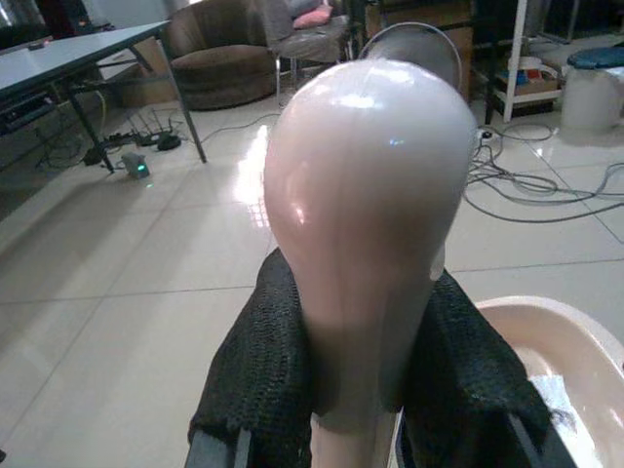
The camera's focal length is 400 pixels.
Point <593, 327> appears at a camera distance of 45.0 centimetres.
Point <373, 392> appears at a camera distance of 7.1 centimetres.
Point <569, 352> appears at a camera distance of 47.0 centimetres.
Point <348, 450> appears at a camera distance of 8.9 centimetres.
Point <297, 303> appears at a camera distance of 6.7 centimetres.
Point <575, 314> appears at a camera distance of 46.5 centimetres.
